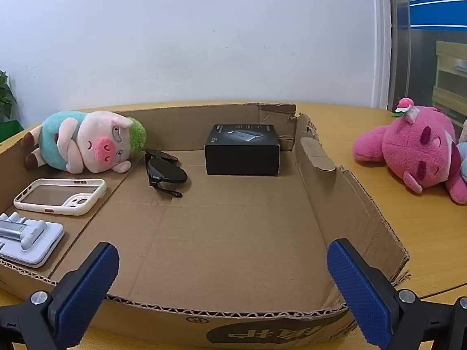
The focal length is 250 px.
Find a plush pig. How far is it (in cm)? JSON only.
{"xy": [99, 141], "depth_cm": 34.0}
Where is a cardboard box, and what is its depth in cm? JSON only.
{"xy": [224, 265], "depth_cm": 20.5}
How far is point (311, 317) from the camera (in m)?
0.10
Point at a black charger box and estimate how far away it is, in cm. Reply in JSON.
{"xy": [236, 150], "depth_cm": 33.7}
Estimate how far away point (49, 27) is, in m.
0.78
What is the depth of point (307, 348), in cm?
13.1
